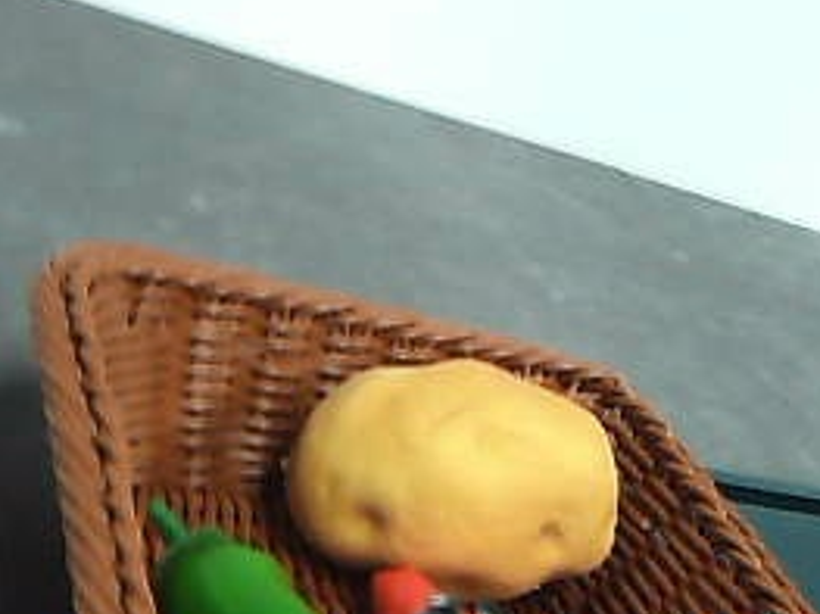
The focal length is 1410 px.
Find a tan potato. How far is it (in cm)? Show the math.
Pixel: (463, 472)
Opposite edges: (304, 432), (614, 518)
Apparent size = √((614 − 304)² + (518 − 432)²) = 322 px
Actual size ≈ 8.8 cm
Distance from the camera = focal length × actual size / apparent size = 1410 × 8.8 / 322 = 38.5 cm
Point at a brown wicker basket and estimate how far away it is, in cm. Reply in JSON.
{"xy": [185, 369], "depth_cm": 39.0}
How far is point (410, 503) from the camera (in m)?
0.356
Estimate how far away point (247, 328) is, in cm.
39.6
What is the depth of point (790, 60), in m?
0.938
